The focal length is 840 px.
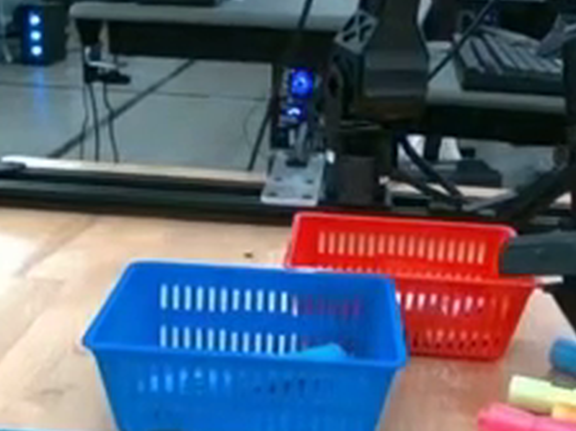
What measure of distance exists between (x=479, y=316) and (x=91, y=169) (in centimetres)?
48.8

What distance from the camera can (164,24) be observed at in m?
1.124

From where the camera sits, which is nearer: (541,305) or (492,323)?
(492,323)

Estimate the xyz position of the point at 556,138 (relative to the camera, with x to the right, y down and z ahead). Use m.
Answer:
(0.351, -0.099, 1.105)

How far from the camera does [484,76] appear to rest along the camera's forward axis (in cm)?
112.3

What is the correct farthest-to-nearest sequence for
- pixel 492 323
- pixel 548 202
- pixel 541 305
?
pixel 548 202 > pixel 541 305 > pixel 492 323

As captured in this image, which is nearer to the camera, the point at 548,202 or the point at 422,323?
the point at 422,323

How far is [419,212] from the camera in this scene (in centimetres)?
75.5

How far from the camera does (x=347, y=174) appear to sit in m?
0.740

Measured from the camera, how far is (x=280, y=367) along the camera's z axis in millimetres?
398

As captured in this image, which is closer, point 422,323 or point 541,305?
point 422,323

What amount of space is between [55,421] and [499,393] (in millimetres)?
255

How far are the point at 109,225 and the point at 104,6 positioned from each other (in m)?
0.493

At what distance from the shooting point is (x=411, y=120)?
2.429 feet

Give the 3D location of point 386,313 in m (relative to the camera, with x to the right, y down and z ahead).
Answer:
(0.057, 0.057, 0.477)

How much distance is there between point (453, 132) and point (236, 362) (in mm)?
775

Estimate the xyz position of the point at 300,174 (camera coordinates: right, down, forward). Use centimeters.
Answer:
(1.3, -3.8, 81.9)

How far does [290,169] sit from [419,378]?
1.213 ft

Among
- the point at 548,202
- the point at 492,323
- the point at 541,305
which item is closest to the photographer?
the point at 492,323

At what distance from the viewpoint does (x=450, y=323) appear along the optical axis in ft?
1.713

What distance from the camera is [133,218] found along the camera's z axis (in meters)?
0.768

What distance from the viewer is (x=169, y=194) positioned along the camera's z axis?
78.9 centimetres

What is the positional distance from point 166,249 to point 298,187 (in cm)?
15.8
